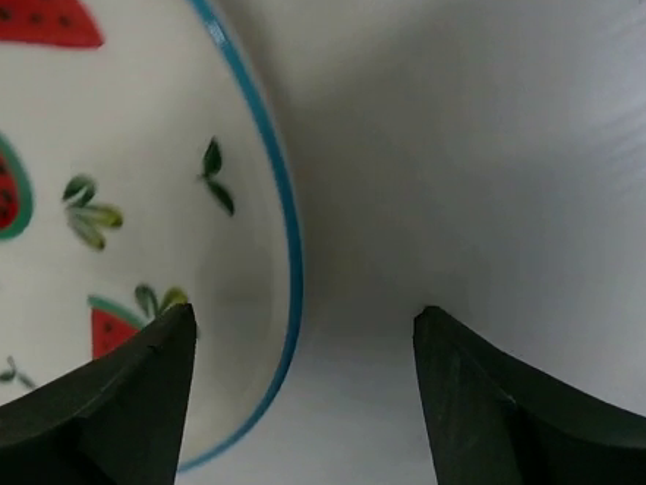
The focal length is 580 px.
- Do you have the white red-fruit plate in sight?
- yes
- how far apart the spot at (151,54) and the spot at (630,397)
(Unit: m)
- around 0.141 metres
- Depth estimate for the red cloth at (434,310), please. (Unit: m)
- no red cloth in view
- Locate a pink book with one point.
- pink book not found
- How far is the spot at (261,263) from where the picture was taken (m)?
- around 0.148 metres
